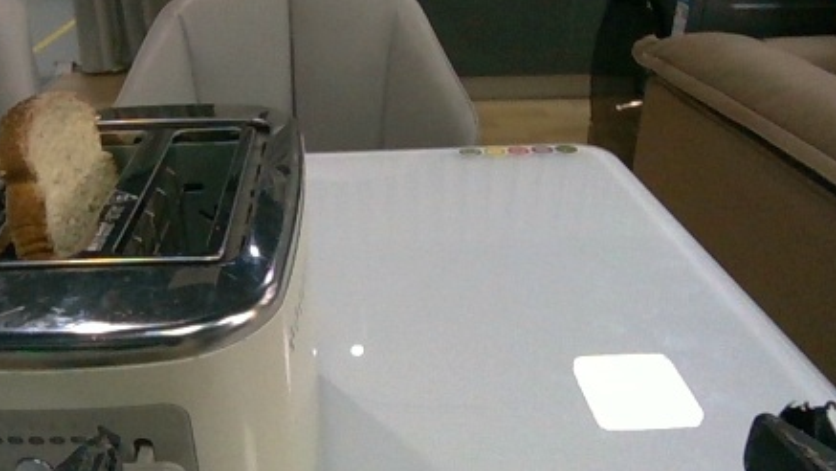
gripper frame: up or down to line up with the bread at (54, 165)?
Shift down.
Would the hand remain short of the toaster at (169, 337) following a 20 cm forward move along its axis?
No.
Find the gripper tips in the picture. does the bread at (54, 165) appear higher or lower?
In the picture, the bread at (54, 165) appears higher than the gripper tips.
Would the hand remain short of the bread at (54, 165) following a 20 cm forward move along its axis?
Yes.
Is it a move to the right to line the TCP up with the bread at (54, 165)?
No.
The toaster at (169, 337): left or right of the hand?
The answer is left.
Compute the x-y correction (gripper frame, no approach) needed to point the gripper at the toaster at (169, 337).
It's 6.5 cm left and 7.6 cm down.
